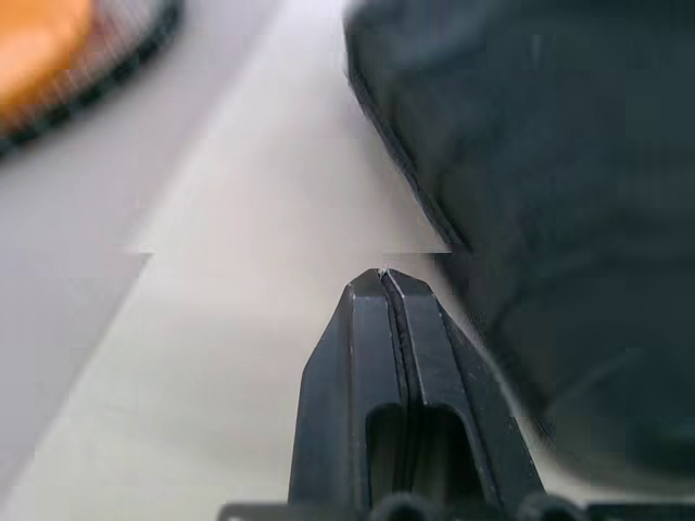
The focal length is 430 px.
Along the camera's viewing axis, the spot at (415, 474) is 6.5 cm out.
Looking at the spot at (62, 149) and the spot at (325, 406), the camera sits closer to the spot at (325, 406).
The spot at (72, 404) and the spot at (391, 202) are 17.3 cm apart.
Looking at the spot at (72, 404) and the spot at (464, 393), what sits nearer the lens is the spot at (464, 393).
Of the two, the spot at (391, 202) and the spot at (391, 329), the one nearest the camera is the spot at (391, 329).
